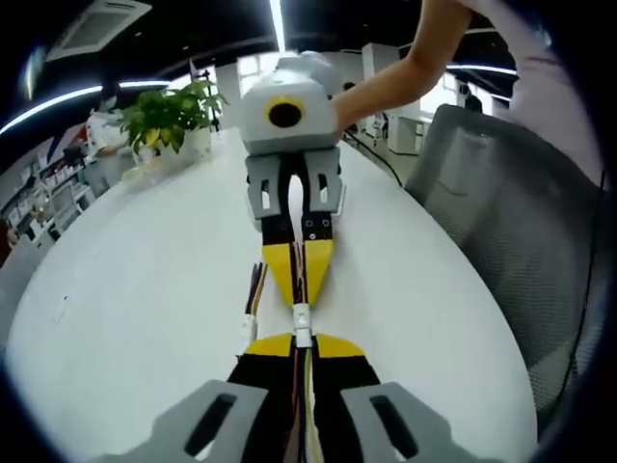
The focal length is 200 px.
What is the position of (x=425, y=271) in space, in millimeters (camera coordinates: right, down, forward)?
(116, 31, 170)

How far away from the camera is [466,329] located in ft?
0.375

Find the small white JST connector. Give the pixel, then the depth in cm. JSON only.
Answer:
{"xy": [302, 322], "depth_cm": 12.3}

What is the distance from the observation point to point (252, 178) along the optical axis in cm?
15.9

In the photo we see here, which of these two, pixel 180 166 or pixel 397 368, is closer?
pixel 397 368

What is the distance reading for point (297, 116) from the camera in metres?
0.126

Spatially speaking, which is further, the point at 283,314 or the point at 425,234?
the point at 425,234

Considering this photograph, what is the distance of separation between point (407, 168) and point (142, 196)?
331.7 cm

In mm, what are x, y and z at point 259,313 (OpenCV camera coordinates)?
(-36, 59, 152)

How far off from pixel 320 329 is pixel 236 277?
0.094m

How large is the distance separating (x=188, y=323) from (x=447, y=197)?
36.1 cm

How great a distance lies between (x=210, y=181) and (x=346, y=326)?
1.322ft

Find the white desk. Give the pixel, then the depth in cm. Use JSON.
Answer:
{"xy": [144, 289], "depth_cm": 17.1}

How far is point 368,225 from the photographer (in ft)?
0.766

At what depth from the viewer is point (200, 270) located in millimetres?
193

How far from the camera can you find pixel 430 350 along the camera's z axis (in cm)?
11.0

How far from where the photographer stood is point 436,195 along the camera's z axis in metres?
0.266

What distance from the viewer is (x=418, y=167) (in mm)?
291

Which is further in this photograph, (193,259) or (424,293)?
(193,259)
